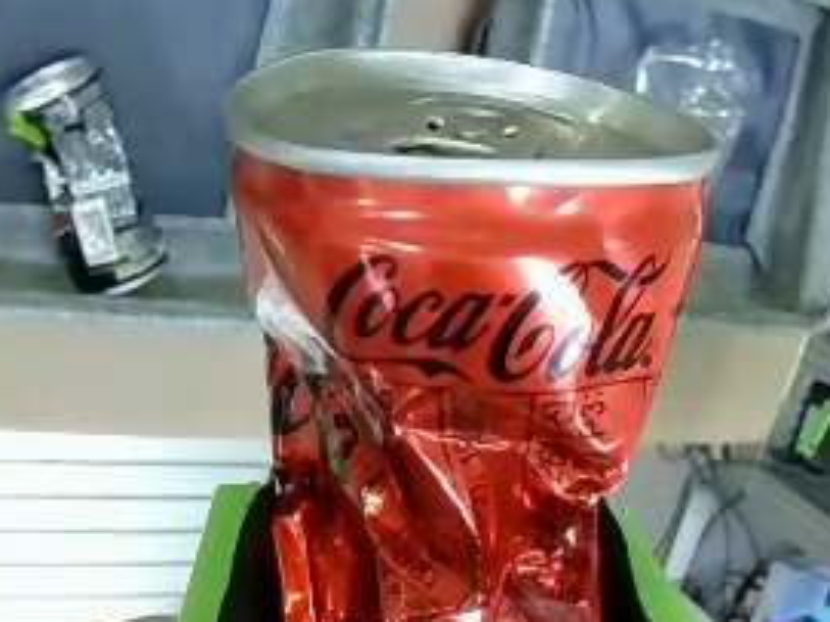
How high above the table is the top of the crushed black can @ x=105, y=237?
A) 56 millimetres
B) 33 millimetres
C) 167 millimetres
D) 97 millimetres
A
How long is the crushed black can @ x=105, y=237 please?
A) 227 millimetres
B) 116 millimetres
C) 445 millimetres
B
